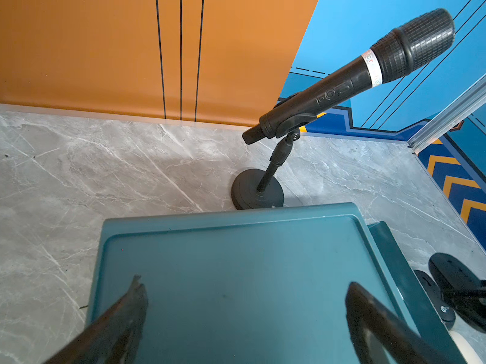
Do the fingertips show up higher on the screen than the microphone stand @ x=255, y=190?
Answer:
no
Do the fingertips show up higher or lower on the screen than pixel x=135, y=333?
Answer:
higher
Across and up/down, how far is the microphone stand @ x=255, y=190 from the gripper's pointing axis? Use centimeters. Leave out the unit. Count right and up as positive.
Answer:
1.5, -12.3
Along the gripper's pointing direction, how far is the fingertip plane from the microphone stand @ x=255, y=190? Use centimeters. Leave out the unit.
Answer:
30.5
